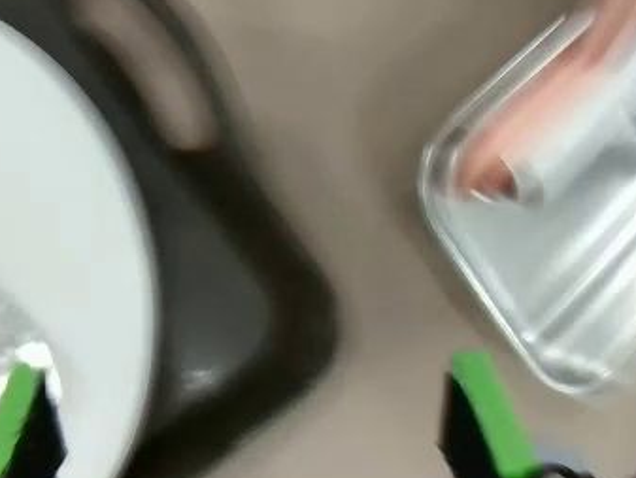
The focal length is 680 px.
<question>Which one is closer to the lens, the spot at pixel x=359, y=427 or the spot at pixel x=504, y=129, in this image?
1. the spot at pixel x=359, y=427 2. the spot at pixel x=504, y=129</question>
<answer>2.</answer>
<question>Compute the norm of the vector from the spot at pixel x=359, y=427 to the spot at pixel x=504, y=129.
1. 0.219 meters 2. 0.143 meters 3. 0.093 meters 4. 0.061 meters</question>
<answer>2.</answer>
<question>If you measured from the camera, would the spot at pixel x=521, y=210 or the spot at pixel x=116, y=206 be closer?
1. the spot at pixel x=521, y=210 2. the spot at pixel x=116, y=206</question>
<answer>2.</answer>
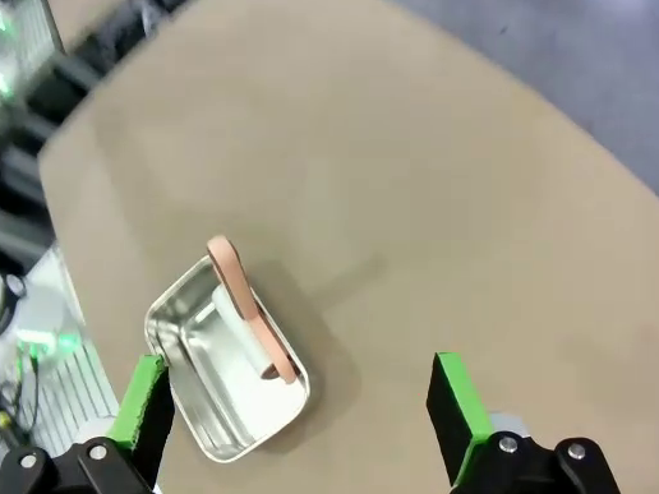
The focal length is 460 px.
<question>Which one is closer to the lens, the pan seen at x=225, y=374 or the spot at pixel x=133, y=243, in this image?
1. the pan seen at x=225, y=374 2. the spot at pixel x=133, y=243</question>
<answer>1.</answer>
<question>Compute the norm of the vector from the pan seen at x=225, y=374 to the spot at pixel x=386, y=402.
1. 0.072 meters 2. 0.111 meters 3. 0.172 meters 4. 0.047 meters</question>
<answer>3.</answer>
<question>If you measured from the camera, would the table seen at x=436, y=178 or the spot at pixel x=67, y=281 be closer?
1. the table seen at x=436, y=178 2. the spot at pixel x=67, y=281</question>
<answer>1.</answer>
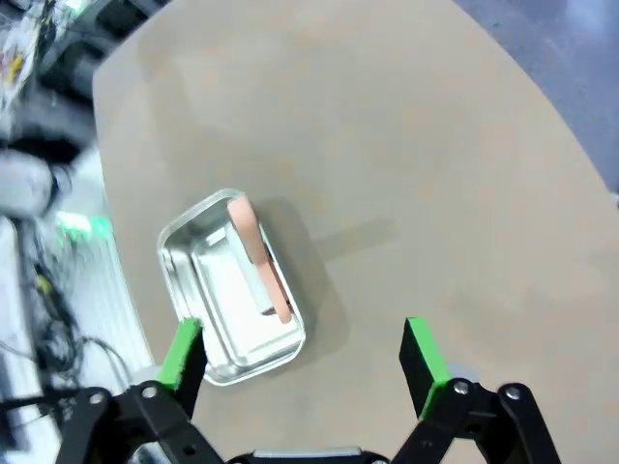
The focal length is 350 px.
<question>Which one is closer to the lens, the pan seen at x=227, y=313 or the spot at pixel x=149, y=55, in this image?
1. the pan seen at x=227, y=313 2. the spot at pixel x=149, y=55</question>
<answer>1.</answer>
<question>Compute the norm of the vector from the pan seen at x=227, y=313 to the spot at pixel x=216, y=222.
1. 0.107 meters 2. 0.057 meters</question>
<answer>1.</answer>
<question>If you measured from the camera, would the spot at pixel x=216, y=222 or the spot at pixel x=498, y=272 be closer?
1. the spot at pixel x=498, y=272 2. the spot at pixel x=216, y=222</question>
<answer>1.</answer>
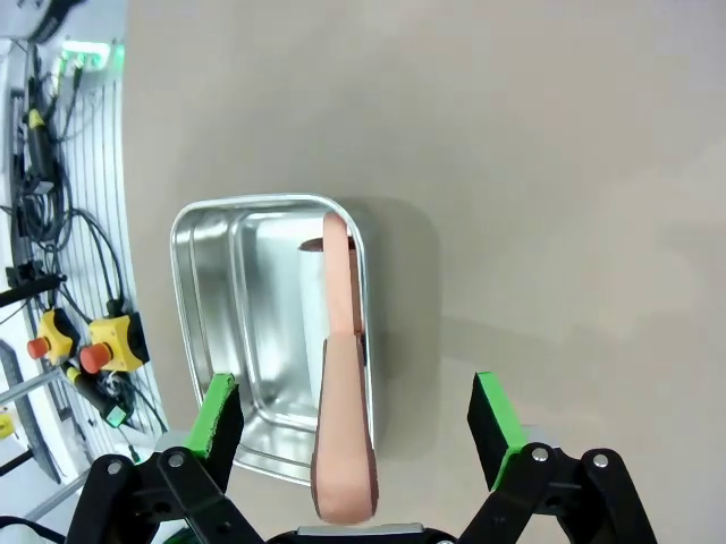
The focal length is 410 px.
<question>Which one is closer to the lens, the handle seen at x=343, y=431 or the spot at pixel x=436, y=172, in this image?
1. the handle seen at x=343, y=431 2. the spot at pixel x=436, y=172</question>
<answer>1.</answer>
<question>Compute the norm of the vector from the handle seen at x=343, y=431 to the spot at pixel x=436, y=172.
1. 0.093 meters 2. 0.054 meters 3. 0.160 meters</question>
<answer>3.</answer>
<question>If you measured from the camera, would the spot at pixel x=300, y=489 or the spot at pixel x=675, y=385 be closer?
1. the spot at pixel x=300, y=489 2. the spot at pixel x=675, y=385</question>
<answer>2.</answer>
